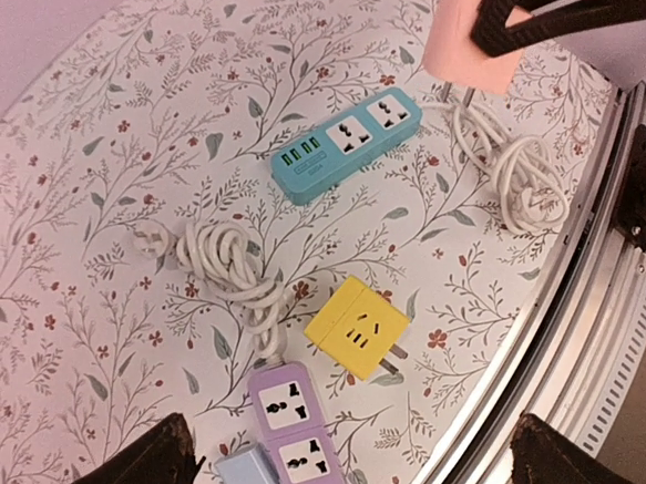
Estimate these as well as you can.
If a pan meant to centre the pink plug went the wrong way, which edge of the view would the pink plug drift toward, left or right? right
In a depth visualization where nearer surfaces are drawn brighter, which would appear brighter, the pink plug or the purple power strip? the pink plug
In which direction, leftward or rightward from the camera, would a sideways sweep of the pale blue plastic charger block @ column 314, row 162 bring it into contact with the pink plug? rightward
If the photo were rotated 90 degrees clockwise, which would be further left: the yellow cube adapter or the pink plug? the yellow cube adapter
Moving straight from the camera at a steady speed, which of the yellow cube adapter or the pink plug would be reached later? the yellow cube adapter
